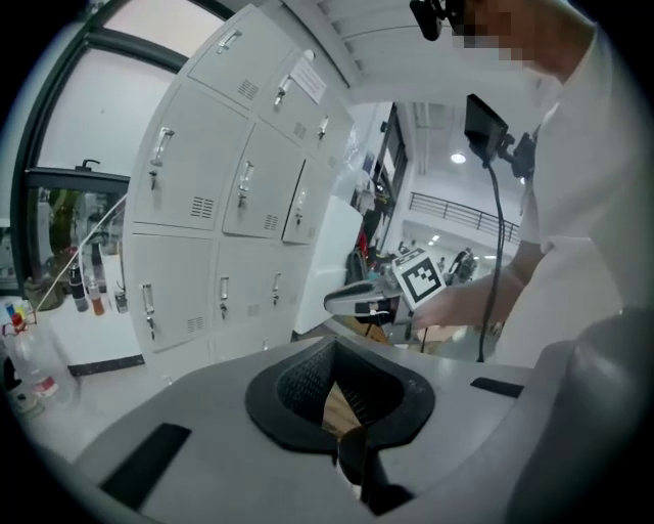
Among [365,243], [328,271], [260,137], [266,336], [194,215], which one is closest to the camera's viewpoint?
[194,215]

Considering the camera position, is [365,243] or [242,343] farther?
[365,243]

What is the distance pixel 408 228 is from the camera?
5651mm

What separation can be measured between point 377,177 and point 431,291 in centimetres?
361.7

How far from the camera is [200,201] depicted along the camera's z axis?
0.394 meters

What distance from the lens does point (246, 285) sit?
2.157ft

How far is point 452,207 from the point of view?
15.418 ft

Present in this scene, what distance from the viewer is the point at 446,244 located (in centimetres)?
496.1

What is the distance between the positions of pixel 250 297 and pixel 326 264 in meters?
0.583

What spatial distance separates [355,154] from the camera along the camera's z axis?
1.126 meters

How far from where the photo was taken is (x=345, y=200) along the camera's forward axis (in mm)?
1263

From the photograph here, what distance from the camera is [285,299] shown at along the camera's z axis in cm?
92.6

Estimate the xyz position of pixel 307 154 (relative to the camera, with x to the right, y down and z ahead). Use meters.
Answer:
(-0.118, -0.533, 0.672)

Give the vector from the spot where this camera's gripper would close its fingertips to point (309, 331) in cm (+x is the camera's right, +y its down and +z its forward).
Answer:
(-20.3, 56.8, 120.2)

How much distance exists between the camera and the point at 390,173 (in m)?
3.909

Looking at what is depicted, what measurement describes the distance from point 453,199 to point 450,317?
257.85 inches

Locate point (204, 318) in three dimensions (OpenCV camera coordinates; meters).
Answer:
(-0.521, 0.236, 0.516)

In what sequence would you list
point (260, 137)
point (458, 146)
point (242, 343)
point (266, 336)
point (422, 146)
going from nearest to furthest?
point (260, 137) → point (242, 343) → point (266, 336) → point (458, 146) → point (422, 146)

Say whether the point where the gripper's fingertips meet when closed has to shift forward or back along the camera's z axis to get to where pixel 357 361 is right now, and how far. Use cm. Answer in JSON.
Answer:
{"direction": "back", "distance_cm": 2.9}

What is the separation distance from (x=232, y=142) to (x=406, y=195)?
20.104 ft

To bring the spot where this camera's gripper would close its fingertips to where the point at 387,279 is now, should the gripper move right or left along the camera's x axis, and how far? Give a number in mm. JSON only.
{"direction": "right", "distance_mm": 88}

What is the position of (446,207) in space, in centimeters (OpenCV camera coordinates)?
(424.6, -201.6, 478.8)

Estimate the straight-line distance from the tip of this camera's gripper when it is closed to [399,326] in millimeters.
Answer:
177

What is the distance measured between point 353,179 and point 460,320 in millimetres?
1327

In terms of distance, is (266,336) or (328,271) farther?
(328,271)

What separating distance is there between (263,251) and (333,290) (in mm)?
777

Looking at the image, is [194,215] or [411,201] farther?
[411,201]
